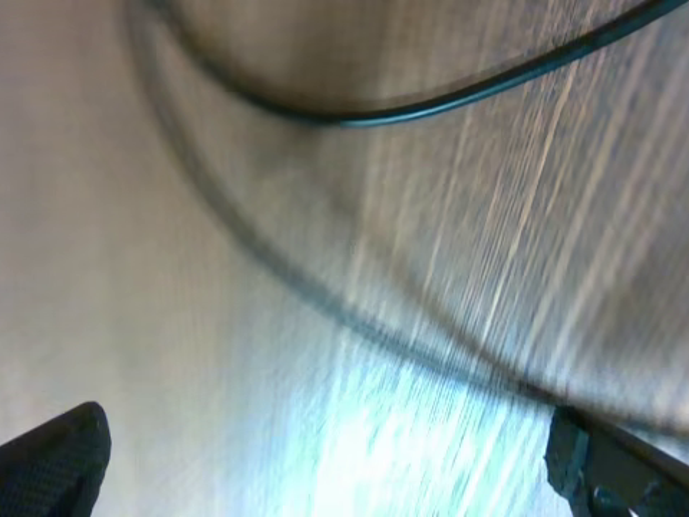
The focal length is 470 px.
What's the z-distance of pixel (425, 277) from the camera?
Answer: 11.4 centimeters
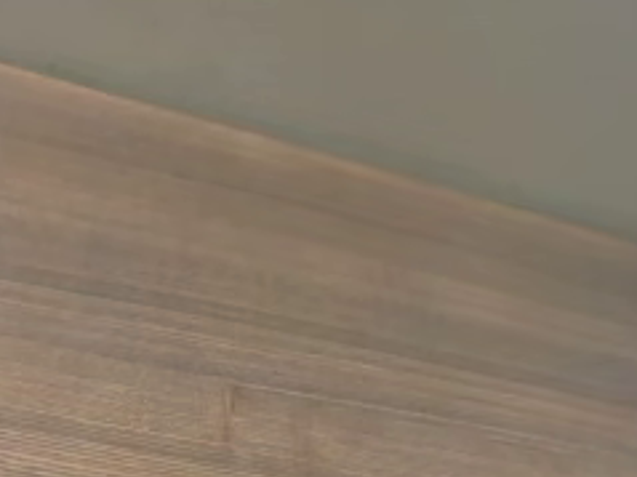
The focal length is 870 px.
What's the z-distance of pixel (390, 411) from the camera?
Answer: 41.2 centimeters
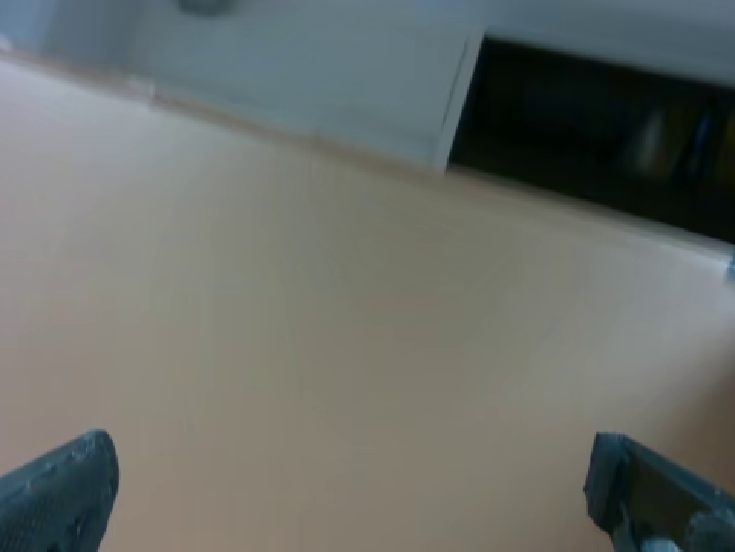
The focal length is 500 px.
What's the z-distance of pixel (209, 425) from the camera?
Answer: 75.1 centimeters
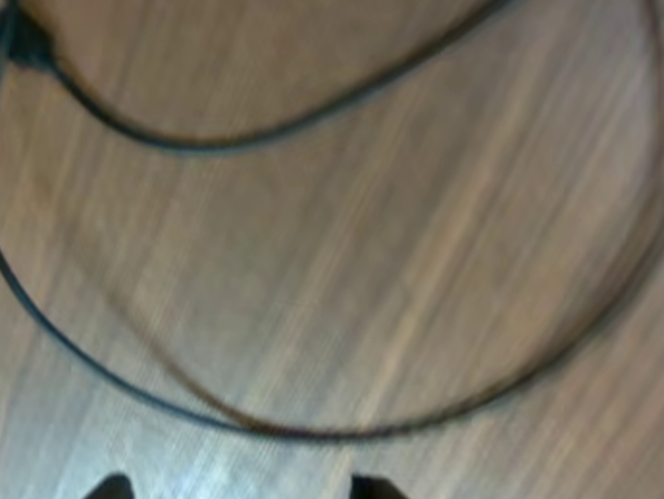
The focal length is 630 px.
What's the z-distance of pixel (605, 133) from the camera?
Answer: 18.5 centimeters
